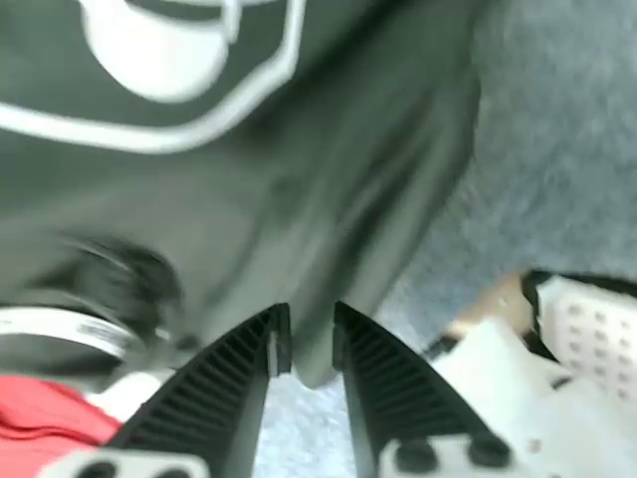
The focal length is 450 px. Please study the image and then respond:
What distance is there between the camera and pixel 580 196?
175 millimetres

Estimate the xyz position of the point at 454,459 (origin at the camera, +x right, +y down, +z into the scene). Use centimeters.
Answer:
(2.3, 3.6, 7.4)

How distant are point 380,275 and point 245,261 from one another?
57 mm

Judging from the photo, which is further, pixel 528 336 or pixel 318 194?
pixel 528 336

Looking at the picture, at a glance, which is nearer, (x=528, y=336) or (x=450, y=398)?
(x=450, y=398)

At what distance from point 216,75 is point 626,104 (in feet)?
0.484

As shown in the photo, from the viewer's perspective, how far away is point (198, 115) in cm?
16.3

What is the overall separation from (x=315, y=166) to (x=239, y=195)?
1.24 inches

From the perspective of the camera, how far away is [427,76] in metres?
0.161

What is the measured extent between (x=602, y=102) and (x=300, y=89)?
0.109 metres

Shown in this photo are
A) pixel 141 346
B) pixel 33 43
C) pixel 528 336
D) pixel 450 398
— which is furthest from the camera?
pixel 528 336

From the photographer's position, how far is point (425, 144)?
168 mm

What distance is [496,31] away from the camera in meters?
0.155

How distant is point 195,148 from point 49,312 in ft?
0.255

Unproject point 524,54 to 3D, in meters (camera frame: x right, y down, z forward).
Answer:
(0.072, -0.065, 0.157)

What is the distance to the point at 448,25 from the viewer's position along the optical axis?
0.155 m

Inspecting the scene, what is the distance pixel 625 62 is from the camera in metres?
0.157

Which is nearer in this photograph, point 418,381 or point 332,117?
point 418,381

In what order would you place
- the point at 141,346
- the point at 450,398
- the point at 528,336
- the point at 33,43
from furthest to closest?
1. the point at 528,336
2. the point at 141,346
3. the point at 33,43
4. the point at 450,398

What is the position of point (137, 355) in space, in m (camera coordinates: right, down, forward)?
(-0.070, 0.045, 0.176)

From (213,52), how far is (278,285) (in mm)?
93

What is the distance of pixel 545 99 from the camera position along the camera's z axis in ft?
0.532

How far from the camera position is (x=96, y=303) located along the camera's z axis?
6.46 inches
